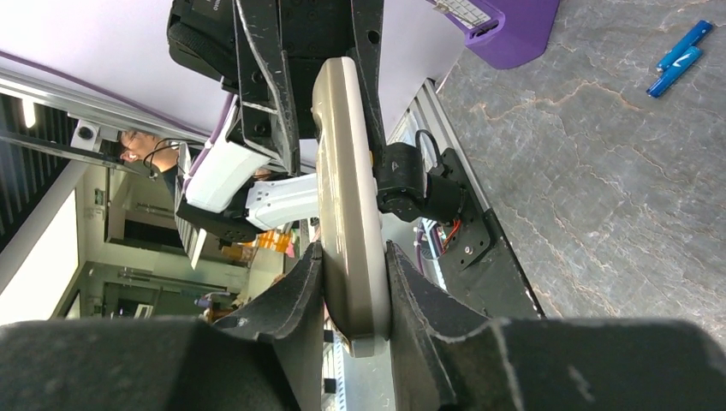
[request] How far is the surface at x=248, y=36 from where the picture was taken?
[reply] 18.8 centimetres
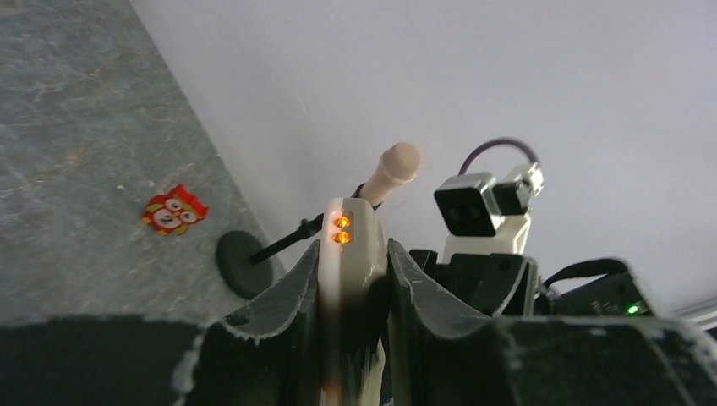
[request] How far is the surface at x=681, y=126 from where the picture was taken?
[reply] 57.4 centimetres
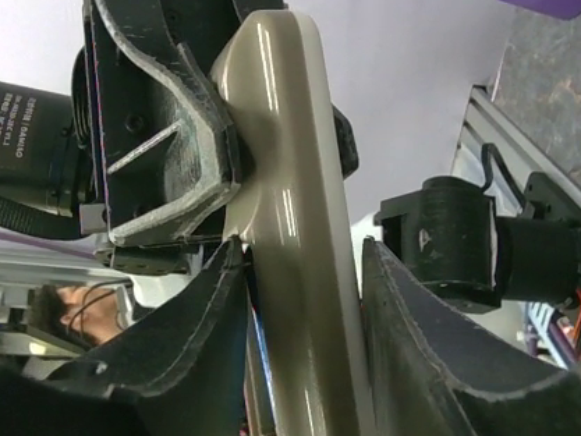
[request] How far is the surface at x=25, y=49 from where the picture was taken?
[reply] 66.7 centimetres
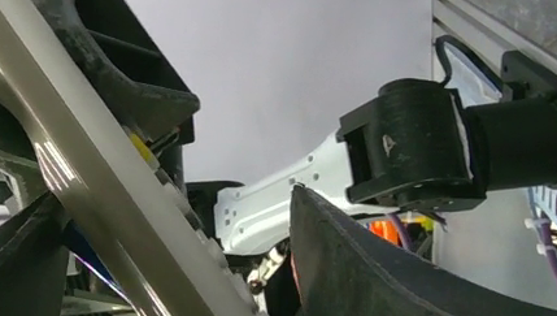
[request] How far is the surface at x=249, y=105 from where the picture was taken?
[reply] 73.5 centimetres
